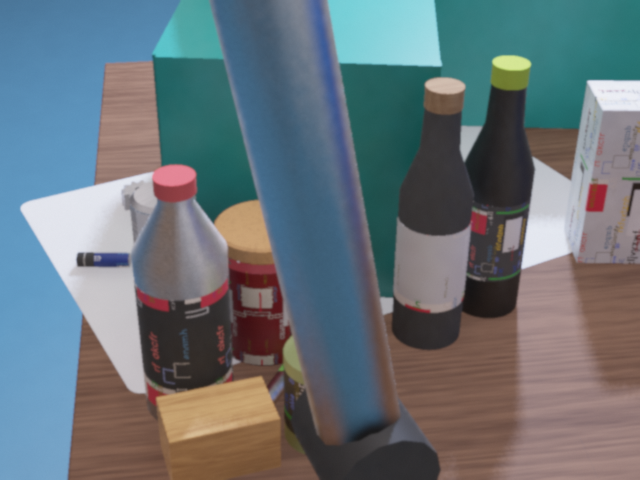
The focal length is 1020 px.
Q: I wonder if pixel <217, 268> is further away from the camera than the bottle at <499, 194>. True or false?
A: false
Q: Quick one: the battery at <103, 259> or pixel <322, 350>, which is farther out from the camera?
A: the battery at <103, 259>
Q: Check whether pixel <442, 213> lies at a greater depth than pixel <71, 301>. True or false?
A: false
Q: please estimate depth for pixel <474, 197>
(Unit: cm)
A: 85.2 centimetres
